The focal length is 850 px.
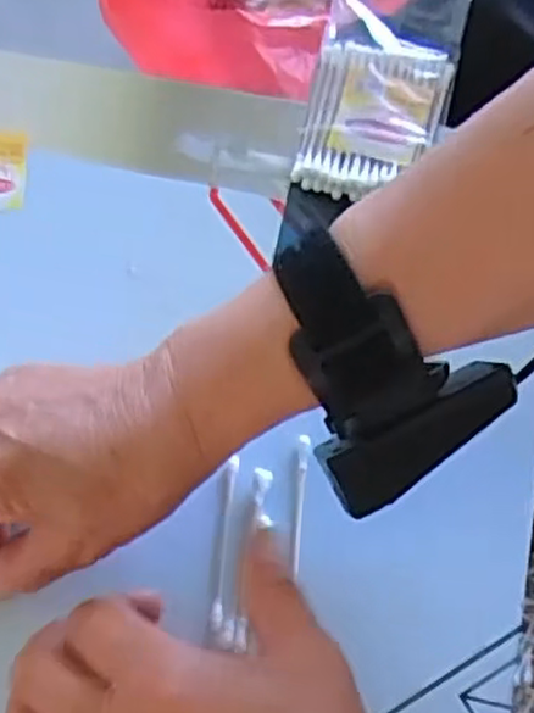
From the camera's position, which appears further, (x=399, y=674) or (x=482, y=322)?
(x=399, y=674)

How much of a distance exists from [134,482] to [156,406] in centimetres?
2.6

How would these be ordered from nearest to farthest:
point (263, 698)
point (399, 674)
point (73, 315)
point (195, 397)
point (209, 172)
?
point (263, 698)
point (195, 397)
point (399, 674)
point (73, 315)
point (209, 172)

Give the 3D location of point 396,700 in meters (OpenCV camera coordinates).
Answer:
(0.049, 0.129, 0.315)

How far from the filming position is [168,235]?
397 millimetres

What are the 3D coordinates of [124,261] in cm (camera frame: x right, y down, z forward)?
(-6.5, -4.2, 38.8)

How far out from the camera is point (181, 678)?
9.75 inches

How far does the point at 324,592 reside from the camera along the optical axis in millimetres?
328

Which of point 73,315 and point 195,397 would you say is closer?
point 195,397

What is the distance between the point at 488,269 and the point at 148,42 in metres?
0.610

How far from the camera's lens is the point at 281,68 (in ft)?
2.472

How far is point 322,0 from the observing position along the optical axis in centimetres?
94.0

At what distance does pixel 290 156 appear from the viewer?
42.0 centimetres

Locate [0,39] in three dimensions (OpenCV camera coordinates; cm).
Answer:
(-41.0, -48.0, 132.5)

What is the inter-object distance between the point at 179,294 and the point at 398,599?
6.33 inches

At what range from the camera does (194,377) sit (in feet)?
0.909

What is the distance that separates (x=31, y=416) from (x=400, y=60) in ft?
0.842

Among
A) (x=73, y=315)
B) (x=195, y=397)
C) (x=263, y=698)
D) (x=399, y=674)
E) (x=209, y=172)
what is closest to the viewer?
(x=263, y=698)

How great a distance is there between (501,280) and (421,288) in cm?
2.3

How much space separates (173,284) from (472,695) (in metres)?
0.210

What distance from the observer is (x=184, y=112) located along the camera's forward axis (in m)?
0.426

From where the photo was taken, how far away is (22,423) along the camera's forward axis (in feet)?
0.899

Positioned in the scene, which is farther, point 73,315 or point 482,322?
point 73,315
